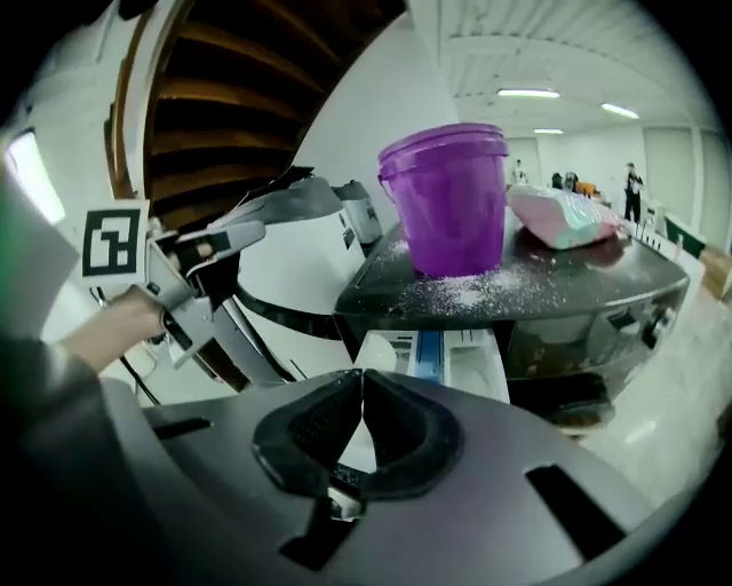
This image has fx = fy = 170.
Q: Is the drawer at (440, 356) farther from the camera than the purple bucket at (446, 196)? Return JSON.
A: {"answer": true}
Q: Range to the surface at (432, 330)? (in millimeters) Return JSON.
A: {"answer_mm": 196}
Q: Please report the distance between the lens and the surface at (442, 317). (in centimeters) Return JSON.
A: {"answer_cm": 15.3}
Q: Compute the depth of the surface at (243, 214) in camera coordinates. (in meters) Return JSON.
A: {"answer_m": 0.361}
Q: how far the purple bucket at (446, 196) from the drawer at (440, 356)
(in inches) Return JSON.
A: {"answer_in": 6.8}
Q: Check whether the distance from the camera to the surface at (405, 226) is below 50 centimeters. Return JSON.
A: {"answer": true}
